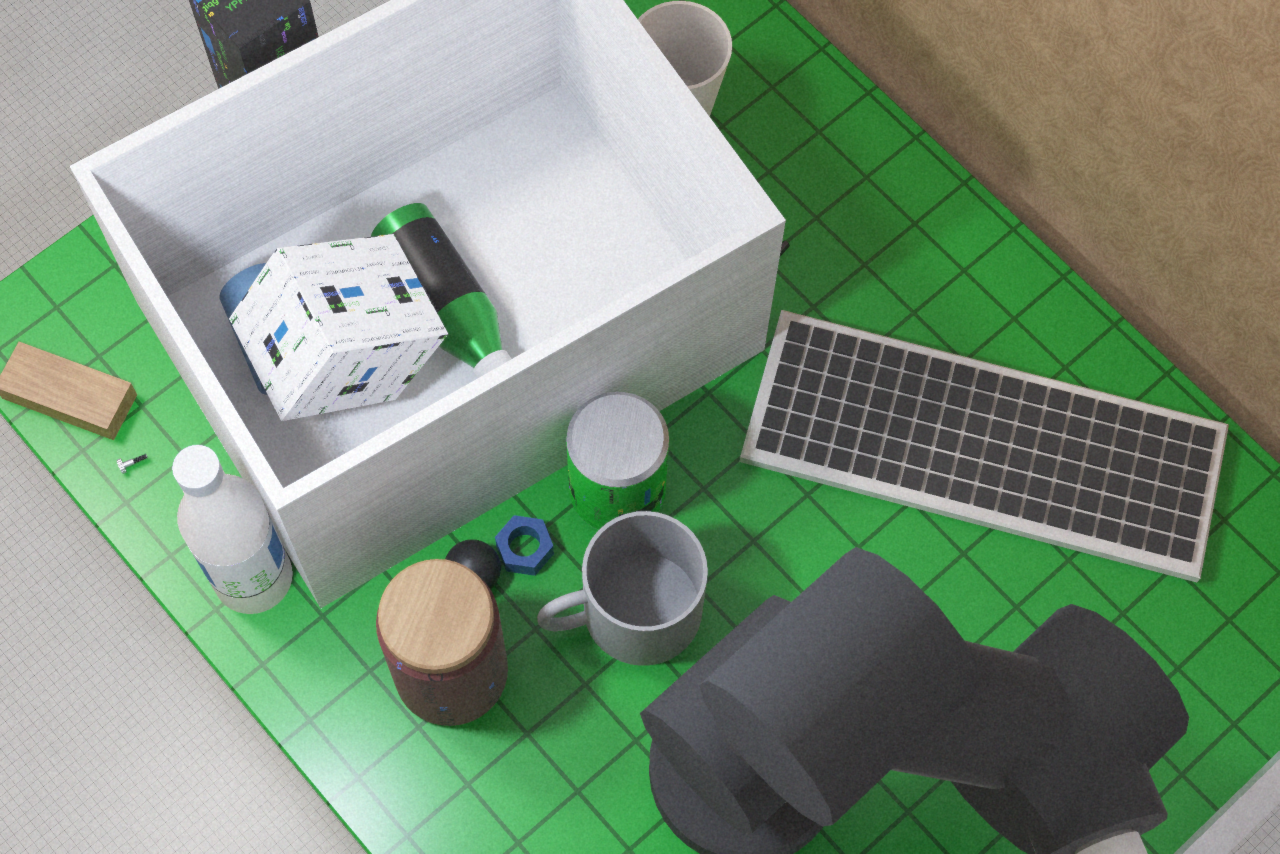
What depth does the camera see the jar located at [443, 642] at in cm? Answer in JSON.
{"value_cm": 140}
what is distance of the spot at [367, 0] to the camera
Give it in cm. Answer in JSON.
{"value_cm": 262}
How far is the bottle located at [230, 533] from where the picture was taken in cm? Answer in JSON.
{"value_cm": 142}
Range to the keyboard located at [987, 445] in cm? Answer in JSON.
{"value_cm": 160}
